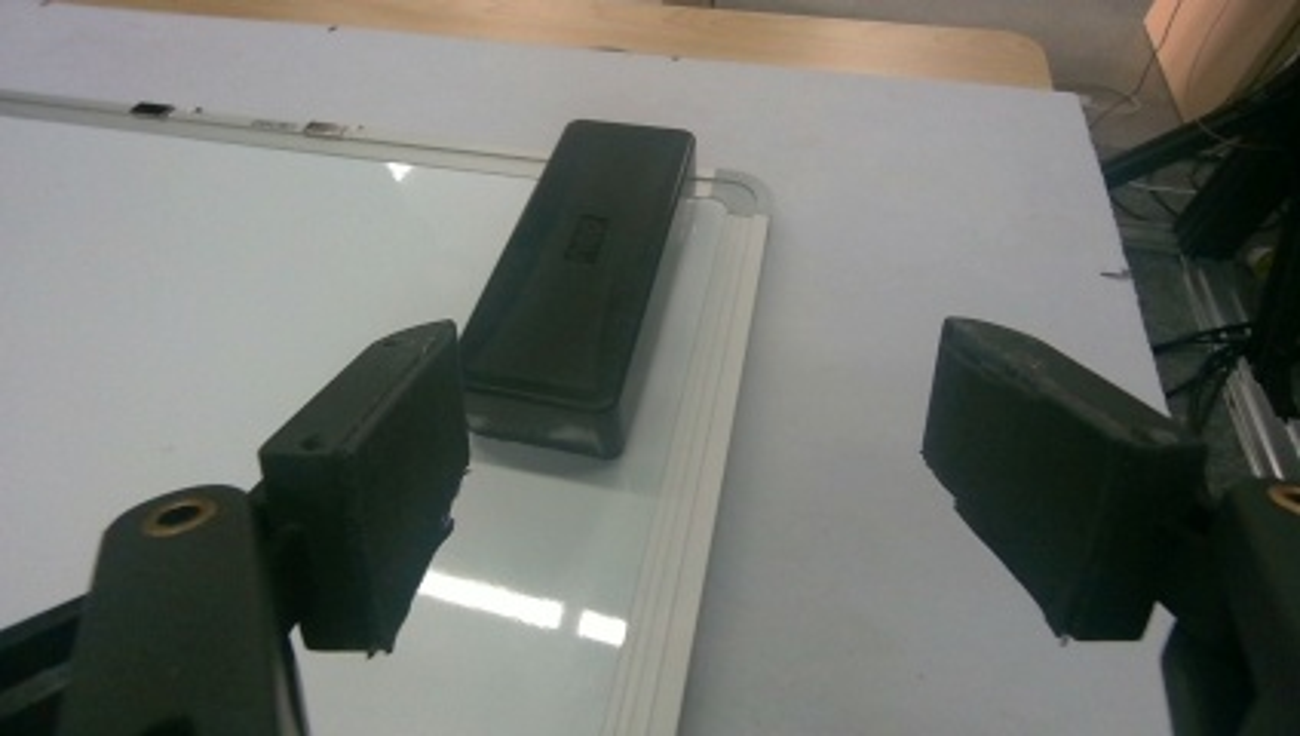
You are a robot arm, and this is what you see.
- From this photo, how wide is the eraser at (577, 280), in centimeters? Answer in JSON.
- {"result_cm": 5.0}
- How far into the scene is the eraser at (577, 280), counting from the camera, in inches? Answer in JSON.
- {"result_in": 8.0}
